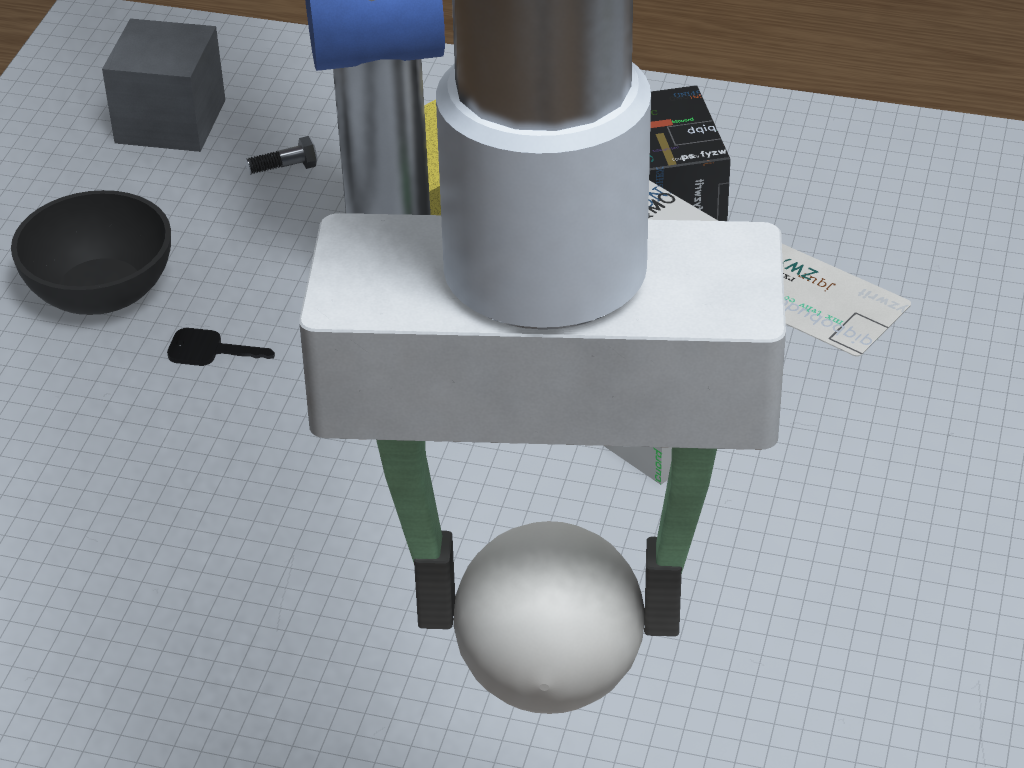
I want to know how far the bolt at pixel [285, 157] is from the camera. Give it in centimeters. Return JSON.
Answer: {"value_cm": 131}
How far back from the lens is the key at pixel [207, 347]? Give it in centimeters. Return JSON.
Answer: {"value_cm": 120}
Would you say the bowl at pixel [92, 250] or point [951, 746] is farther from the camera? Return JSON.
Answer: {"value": "bowl at pixel [92, 250]"}
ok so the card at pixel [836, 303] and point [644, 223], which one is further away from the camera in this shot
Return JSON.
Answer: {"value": "card at pixel [836, 303]"}
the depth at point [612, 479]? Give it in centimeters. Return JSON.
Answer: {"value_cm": 113}
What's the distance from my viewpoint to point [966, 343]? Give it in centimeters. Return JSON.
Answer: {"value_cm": 120}
